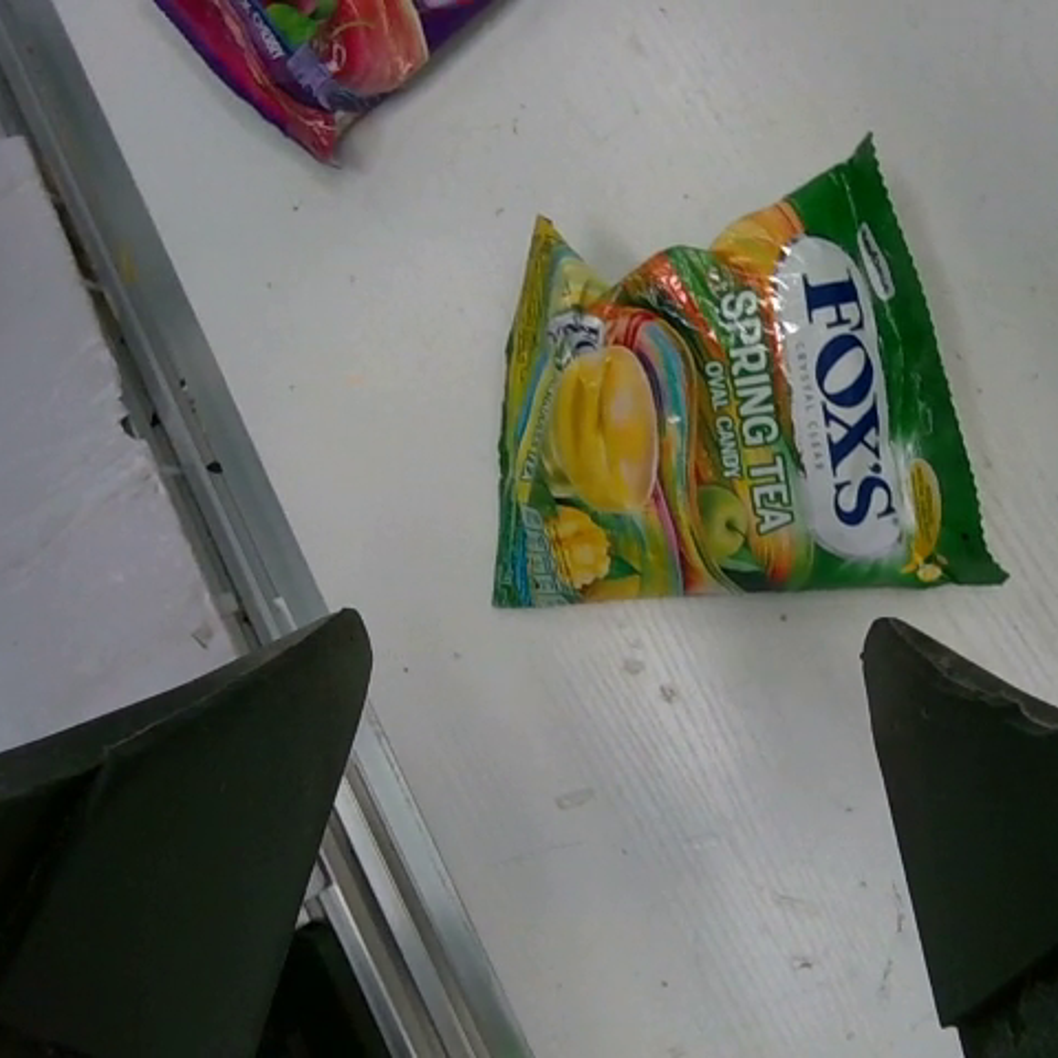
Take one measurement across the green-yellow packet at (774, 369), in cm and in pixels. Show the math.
Physical span ≈ 14.0 cm
Edge pixels: (508, 382), (939, 361)
Span in pixels = √((939 − 508)² + (382 − 361)²) = 432 px
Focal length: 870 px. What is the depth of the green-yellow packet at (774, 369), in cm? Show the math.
Depth = focal length × physical span ÷ span in pixels = 870 × 14.0 ÷ 432 = 28.2 cm
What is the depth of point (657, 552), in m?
0.276
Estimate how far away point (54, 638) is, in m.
0.367
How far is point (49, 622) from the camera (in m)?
0.368
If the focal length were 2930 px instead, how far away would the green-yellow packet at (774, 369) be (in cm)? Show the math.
Depth = focal length × physical span ÷ span in pixels = 2930 × 14.0 ÷ 432 = 95.0 cm
